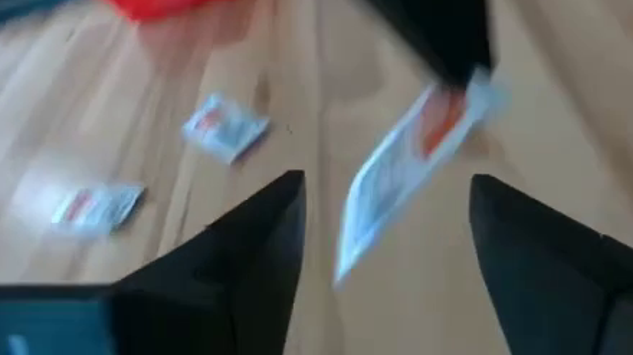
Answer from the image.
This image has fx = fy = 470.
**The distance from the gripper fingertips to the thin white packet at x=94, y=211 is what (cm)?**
approximately 24.5cm

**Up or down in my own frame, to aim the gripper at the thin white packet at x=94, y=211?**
down

